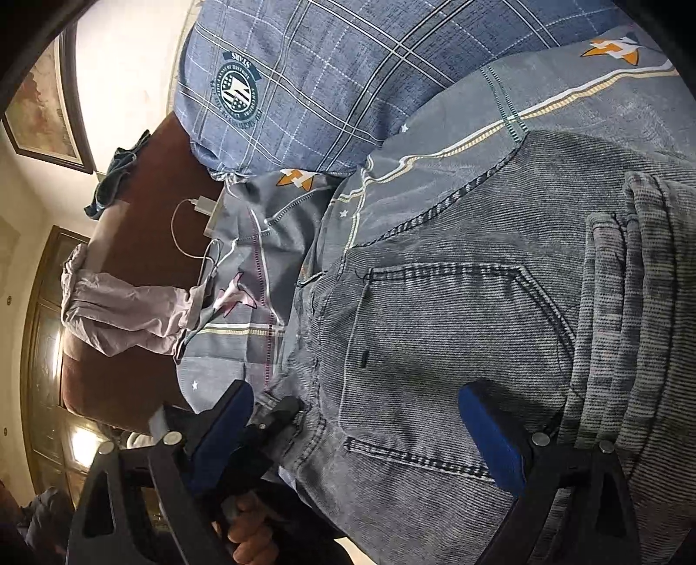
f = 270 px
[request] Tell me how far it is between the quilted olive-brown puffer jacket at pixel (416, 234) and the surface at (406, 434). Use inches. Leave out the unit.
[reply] Quilted olive-brown puffer jacket not visible
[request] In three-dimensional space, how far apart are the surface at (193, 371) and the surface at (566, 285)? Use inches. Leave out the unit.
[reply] 19.2
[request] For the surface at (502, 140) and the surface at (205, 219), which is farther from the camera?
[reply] surface at (205, 219)
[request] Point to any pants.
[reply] (457, 330)
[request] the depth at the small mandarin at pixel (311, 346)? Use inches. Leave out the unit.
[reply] Not in the image
